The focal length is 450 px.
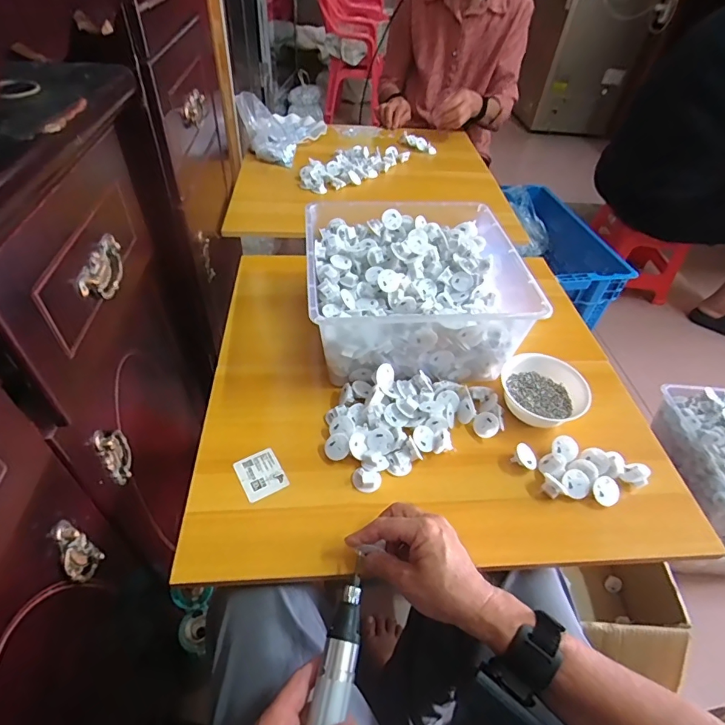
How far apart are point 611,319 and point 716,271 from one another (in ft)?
1.257

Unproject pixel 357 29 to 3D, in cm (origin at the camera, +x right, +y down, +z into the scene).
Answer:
(-2.1, -152.5, 205.8)

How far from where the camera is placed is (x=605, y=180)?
59.48 inches

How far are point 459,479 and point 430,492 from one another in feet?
0.137

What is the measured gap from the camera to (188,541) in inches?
18.75

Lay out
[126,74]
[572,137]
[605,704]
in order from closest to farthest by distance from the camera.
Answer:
[605,704] → [126,74] → [572,137]

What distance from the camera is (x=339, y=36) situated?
6.827 ft

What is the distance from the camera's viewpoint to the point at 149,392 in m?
0.659

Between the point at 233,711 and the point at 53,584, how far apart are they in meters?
0.200

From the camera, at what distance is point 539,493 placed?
0.538 metres

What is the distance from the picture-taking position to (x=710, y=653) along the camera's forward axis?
893mm

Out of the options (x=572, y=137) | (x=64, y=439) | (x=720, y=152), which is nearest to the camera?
(x=64, y=439)

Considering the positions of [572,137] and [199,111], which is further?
[572,137]

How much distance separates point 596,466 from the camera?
54.3cm

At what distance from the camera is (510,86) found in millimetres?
1198

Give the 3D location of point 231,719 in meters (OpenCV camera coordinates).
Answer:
(-0.120, 0.328, 0.412)

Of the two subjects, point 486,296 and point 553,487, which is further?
point 486,296

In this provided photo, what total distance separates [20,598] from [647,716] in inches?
19.11

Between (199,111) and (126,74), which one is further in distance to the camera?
(199,111)

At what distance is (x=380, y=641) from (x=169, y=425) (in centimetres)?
53.3

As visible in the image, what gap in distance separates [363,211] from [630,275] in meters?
0.835

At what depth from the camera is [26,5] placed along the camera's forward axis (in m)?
0.294

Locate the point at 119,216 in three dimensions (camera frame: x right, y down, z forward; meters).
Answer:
(-0.267, -0.160, 0.494)
